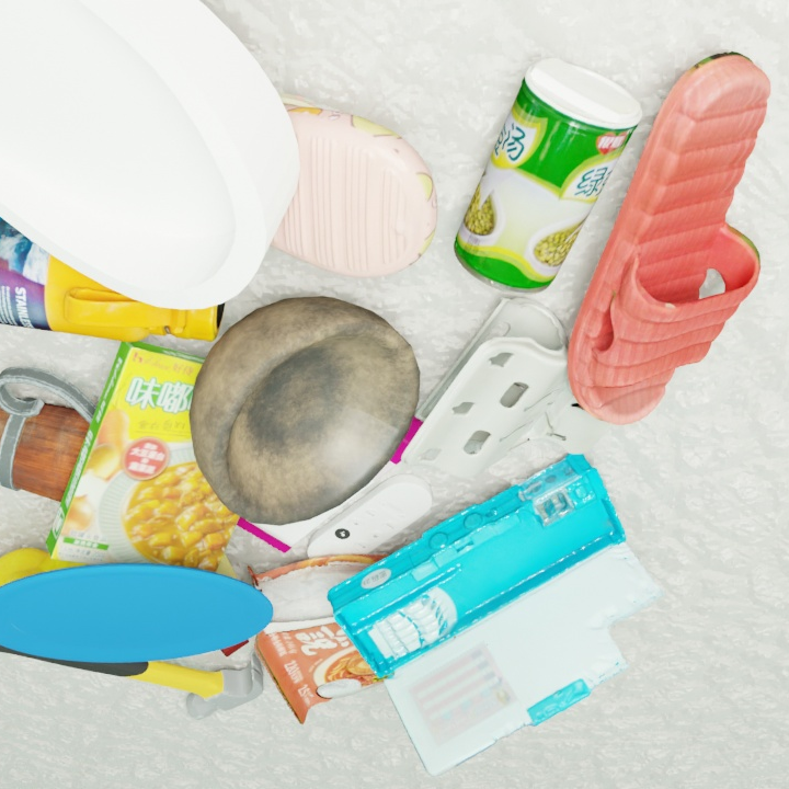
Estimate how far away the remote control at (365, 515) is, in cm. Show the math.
Edges: (308, 557), (419, 477)
Physical size across the line of sight ≈ 11.4 cm
Apparent size = √((419 − 308)² + (557 − 477)²) = 137 px
Focal length ≈ 1010 px
Depth = focal length × physical size ÷ apparent size = 1010 × 11.4 ÷ 137 = 84.0 cm
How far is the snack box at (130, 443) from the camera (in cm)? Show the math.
Edges: (142, 343), (142, 561)
Physical size across the line of sight ≈ 15.8 cm
Apparent size = 561 − 343 = 218 px
Depth = focal length × physical size ÷ apparent size = 1010 × 15.8 ÷ 218 = 73.2 cm
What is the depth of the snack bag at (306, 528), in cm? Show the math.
Edges: (240, 528), (422, 422)
Physical size across the line of sight ≈ 16.9 cm
Apparent size = √((422 − 240)² + (528 − 422)²) = 211 px
Depth = focal length × physical size ÷ apparent size = 1010 × 16.9 ÷ 211 = 80.9 cm
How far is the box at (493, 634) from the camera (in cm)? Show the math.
Edges: (366, 661), (622, 526)
Physical size across the line of sight ≈ 22.5 cm
Apparent size = √((622 − 366)² + (661 − 526)²) = 289 px
Depth = focal length × physical size ÷ apparent size = 1010 × 22.5 ÷ 289 = 78.6 cm
